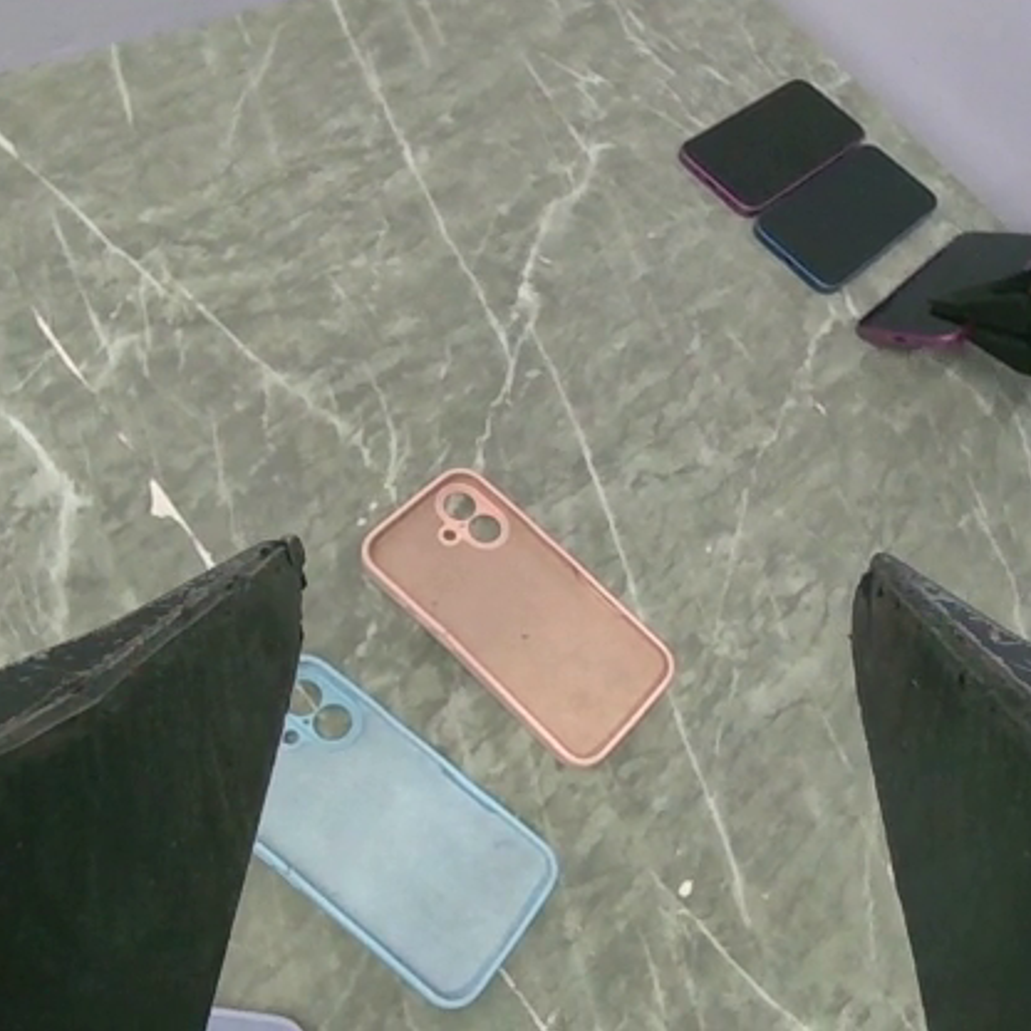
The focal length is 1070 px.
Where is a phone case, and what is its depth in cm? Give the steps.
Position in the image: (459, 556)
Opposite edges: (407, 503), (635, 723)
Span in pixels = sqrt((635 - 407)^2 + (723 - 503)^2) = 317 px
Actual span: about 15.4 cm
Depth = focal length * actual span / span in pixels = 1070 * 15.4 / 317 = 52.0 cm
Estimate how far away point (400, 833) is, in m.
0.447
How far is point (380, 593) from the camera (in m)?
0.505
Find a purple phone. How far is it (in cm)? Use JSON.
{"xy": [977, 258], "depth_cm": 70.2}
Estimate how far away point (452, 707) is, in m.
0.486
